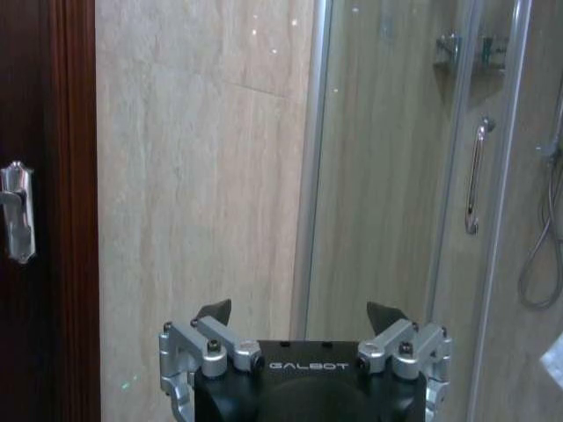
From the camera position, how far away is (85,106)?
51.2cm

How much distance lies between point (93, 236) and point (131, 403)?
30.6cm

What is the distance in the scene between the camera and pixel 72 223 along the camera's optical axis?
520 mm

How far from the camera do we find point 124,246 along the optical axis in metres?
0.59

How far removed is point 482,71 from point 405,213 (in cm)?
23.4

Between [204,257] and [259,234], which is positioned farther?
[259,234]

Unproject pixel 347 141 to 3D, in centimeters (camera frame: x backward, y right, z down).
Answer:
(-73.2, 15.7, -14.0)

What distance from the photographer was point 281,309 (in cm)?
85.2

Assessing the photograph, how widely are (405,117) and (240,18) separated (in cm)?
41.3

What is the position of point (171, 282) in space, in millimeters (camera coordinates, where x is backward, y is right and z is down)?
(-653, -262, 117)

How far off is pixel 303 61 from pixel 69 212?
606 millimetres

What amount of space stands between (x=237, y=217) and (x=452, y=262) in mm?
483

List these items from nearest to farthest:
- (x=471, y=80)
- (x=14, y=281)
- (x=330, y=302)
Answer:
(x=471, y=80)
(x=14, y=281)
(x=330, y=302)

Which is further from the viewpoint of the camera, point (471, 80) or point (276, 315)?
point (276, 315)

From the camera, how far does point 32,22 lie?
529 millimetres

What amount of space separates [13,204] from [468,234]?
85.6 cm

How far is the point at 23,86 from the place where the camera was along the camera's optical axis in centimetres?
55.0

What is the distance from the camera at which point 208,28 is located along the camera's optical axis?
0.63 m

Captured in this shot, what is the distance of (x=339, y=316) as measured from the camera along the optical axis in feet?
2.46

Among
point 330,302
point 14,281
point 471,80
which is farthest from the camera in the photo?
point 330,302

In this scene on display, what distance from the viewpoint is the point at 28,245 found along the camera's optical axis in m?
0.57

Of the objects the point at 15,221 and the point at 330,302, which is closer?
the point at 15,221

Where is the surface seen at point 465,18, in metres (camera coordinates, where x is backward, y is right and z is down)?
(-0.518, 0.328, -0.268)
